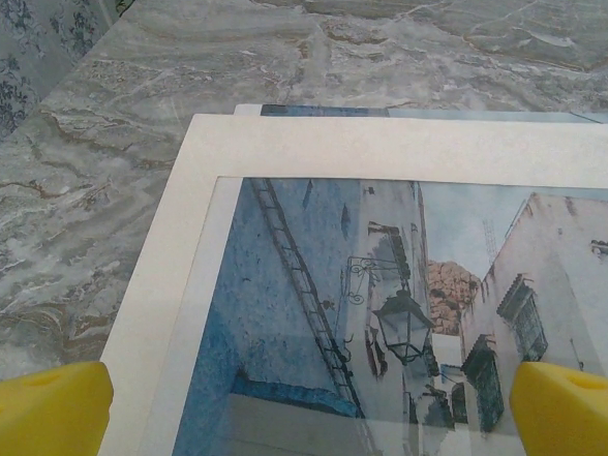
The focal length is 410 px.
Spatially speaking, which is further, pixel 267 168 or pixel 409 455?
pixel 267 168

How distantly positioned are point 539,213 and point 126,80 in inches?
10.38

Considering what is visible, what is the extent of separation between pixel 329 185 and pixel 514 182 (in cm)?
9.1

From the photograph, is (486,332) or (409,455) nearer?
(409,455)

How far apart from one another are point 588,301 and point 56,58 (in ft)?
1.328

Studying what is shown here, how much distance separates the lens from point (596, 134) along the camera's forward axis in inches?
8.53

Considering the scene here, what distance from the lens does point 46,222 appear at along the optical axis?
0.199 metres

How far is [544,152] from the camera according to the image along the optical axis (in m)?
0.211

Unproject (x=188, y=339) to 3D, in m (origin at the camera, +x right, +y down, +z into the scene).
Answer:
(-0.045, 0.043, 0.157)

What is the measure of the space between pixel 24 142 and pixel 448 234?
0.244 metres

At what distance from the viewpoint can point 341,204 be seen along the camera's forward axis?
0.196 m

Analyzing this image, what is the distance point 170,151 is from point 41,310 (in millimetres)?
103

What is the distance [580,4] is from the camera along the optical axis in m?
0.310

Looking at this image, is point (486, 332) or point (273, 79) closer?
point (486, 332)

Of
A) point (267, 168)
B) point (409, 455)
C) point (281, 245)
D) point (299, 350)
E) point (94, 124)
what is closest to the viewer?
point (409, 455)

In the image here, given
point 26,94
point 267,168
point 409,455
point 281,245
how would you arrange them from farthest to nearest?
point 26,94 → point 267,168 → point 281,245 → point 409,455

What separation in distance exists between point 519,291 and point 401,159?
86 millimetres

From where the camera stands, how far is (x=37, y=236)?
0.194 meters

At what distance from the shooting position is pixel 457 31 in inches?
11.57

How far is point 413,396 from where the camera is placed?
14.0 cm

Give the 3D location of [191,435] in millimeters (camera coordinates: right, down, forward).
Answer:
(-38, 70, 135)

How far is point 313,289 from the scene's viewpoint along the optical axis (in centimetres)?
16.8

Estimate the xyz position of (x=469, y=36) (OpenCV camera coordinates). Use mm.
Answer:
(118, -136, 289)
